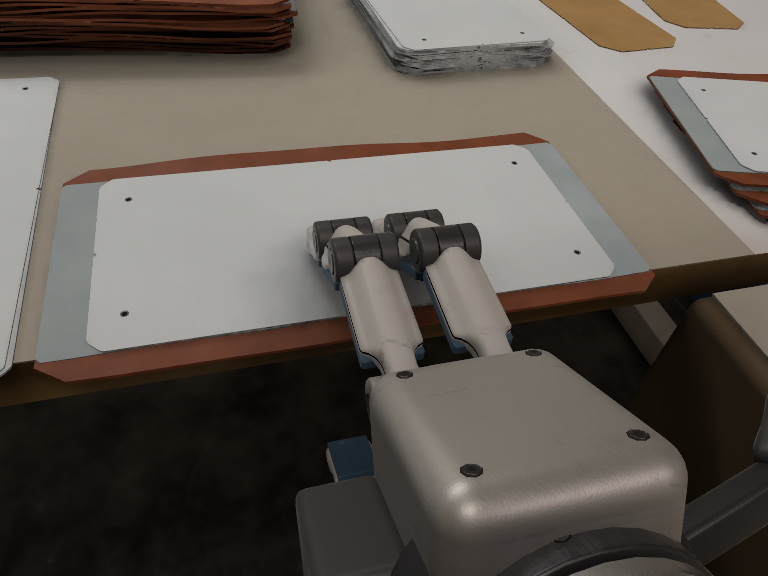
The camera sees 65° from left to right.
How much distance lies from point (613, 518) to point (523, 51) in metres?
0.35

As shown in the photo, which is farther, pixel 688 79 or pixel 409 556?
pixel 688 79

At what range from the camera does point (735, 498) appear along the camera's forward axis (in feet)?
0.45

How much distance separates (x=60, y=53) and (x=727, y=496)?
408 mm

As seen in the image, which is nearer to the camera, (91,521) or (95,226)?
(95,226)

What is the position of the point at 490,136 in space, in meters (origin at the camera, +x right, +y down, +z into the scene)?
(0.059, -0.084, 0.336)

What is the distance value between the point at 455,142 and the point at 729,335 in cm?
16.4

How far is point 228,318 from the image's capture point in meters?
0.23

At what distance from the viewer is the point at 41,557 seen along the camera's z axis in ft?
2.85

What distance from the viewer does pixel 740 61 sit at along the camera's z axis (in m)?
0.44

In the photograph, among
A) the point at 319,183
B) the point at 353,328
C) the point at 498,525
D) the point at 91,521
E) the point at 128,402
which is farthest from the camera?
the point at 128,402

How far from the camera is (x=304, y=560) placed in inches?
5.60

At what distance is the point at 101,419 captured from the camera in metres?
1.03

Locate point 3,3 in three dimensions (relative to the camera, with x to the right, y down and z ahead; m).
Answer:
(-0.211, -0.158, 0.335)

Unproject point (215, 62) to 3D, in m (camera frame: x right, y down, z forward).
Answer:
(-0.105, -0.141, 0.376)

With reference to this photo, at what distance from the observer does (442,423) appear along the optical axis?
0.413 feet

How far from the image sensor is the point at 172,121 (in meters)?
0.33

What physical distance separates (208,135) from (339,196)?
8.7 centimetres

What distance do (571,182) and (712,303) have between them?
0.292 ft

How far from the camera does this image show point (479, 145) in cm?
32.9

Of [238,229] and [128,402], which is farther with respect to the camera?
[128,402]

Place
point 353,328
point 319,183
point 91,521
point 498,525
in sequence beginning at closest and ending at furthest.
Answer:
point 498,525 → point 353,328 → point 319,183 → point 91,521

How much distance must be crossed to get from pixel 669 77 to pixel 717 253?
0.525 ft
